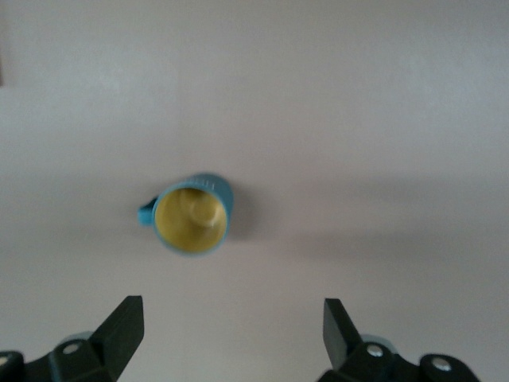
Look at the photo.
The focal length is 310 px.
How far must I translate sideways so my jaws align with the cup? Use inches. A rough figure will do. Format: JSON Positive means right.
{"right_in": -3}
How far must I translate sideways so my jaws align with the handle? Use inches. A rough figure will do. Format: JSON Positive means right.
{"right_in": -5}
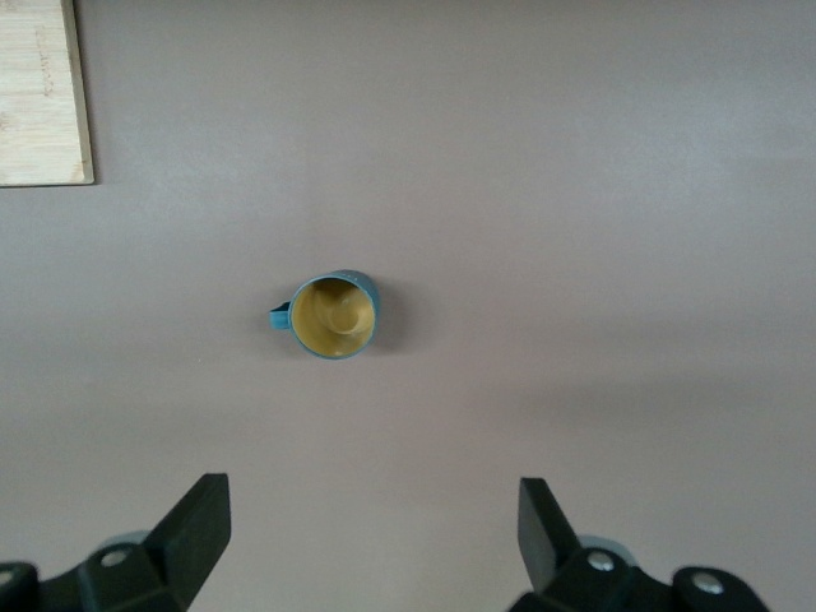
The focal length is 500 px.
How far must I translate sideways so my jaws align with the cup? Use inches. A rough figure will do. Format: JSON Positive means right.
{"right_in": -3}
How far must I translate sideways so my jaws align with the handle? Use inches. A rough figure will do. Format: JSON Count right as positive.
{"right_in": -5}
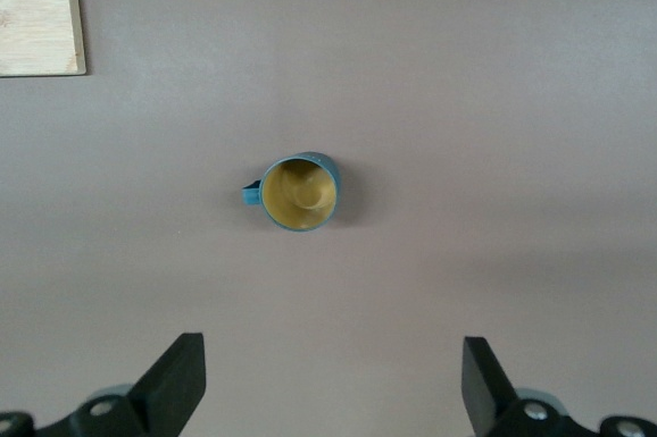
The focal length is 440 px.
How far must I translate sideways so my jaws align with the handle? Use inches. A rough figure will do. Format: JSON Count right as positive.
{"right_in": -4}
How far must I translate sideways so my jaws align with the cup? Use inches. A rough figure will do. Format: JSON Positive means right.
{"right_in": -3}
